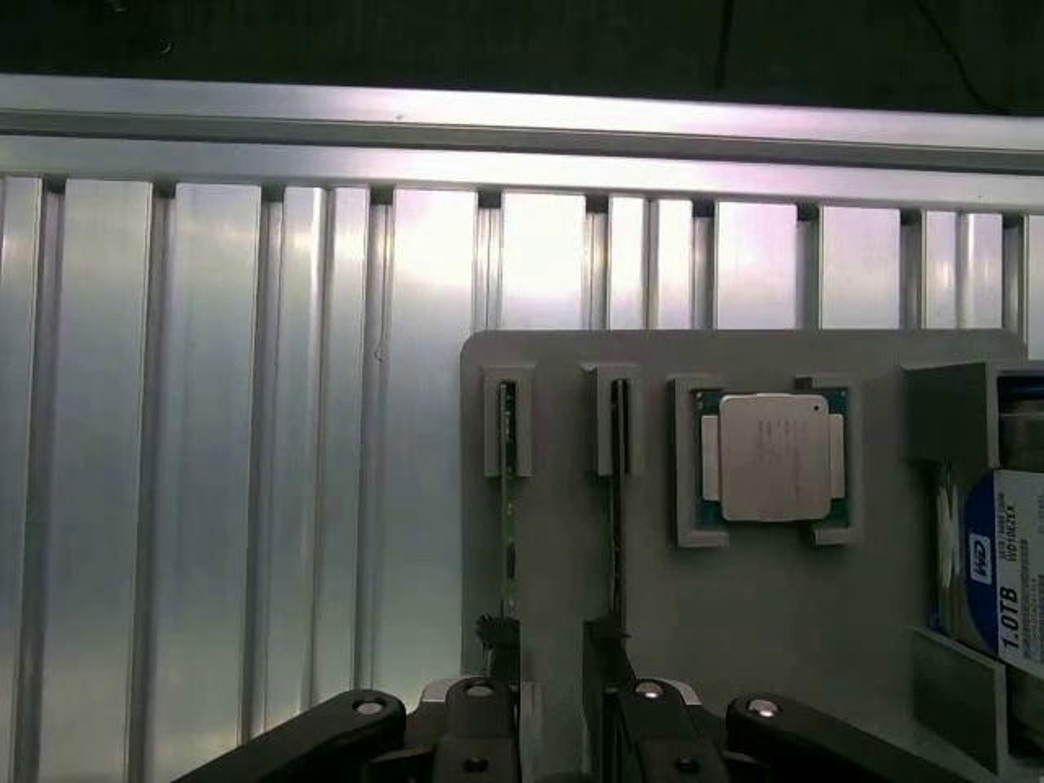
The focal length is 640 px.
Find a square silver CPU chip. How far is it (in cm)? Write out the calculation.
Pixel: (770, 460)
Edge pixels: (775, 393), (775, 521)
Span in pixels = 521 - 393 = 128 px
True span: about 4.3 cm
Distance = focal length * true span / span in pixels = 640 * 4.3 / 128 = 21.5 cm
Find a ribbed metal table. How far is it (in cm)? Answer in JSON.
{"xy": [212, 457], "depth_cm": 23.0}
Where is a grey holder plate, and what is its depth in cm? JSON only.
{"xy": [734, 651], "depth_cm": 22.6}
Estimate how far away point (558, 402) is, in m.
0.23
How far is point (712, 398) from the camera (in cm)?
21.8
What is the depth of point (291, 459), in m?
0.23
